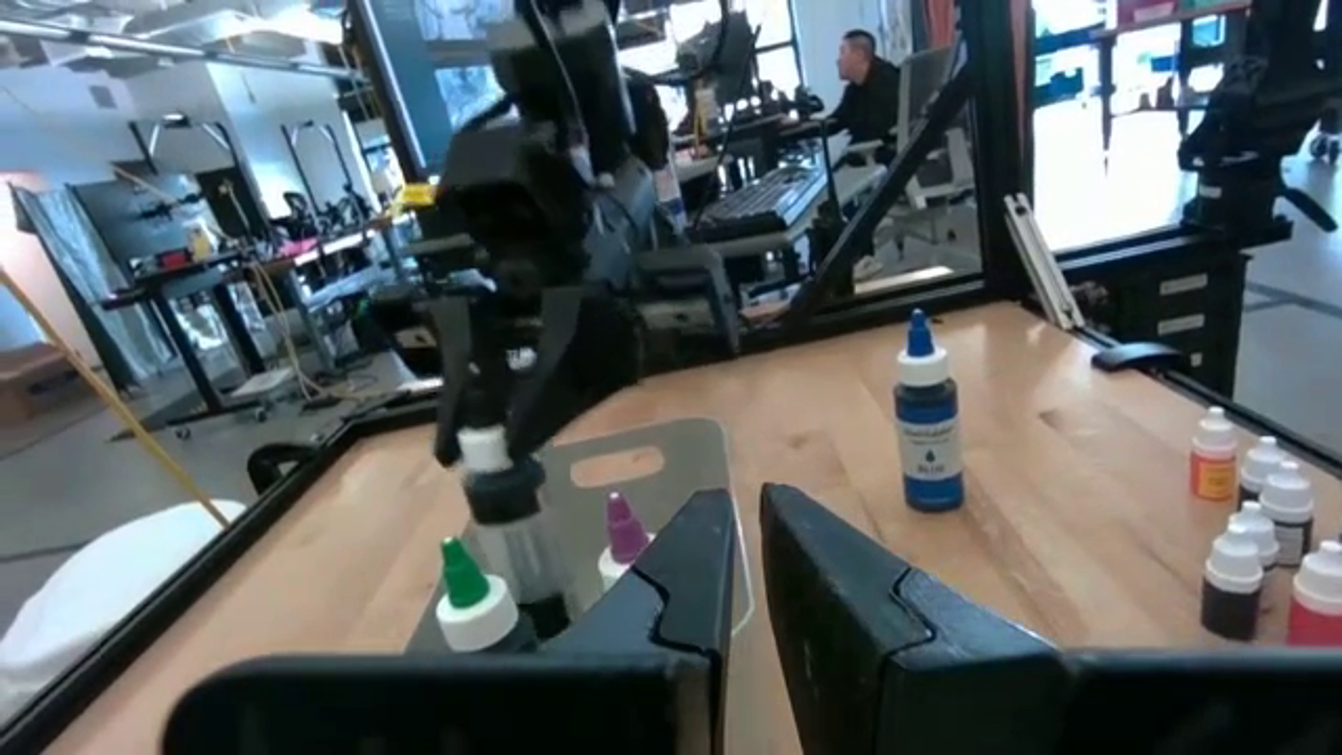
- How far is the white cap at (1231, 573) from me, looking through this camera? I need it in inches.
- About 10.6 in.
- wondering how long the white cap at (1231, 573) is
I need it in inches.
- About 1.0 in.
